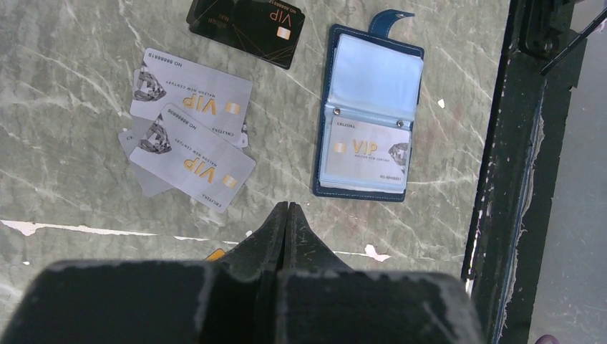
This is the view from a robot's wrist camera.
After a quarter turn clockwise, is the silvery-white card at x=367, y=157 above or below the silvery VIP card at x=192, y=159? Answer: below
To set a cup at the far right of the pair in the image, next to which object should it go, the silvery VIP card at x=192, y=159 or the silvery-white card at x=367, y=157? Answer: the silvery-white card
